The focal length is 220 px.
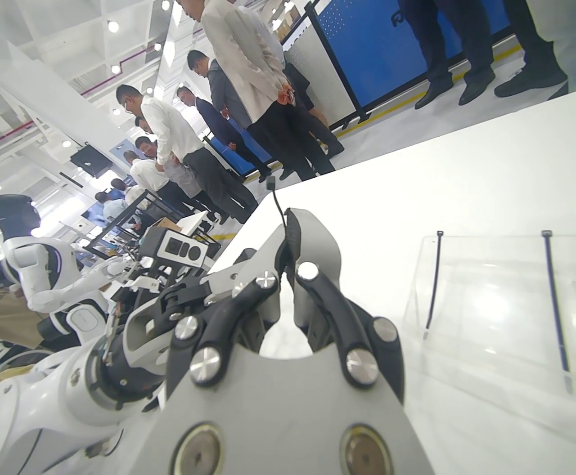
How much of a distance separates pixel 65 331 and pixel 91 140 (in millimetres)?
2935

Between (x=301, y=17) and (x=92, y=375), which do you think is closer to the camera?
(x=92, y=375)

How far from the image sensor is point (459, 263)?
20.8cm

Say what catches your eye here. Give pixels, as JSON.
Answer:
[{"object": "black zip tie", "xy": [278, 203]}, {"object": "clear acrylic plate", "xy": [490, 288]}]

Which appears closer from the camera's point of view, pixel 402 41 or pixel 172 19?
pixel 402 41

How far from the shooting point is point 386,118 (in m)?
1.849

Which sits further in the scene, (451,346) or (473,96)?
(473,96)

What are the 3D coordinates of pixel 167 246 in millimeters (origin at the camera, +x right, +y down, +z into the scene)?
(-131, 20, 211)

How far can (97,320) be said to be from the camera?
1.401 m

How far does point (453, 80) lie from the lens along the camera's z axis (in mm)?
1563

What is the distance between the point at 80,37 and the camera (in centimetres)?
273.4

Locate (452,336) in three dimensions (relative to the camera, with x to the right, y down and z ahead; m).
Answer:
(0.138, 0.094, 0.175)

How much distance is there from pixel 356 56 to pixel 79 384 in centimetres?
249.6

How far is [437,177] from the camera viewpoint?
29.4 centimetres

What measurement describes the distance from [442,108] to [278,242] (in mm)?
1907

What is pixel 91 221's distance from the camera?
3.178 m

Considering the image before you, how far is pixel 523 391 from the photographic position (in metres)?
0.134

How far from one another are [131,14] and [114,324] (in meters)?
4.942
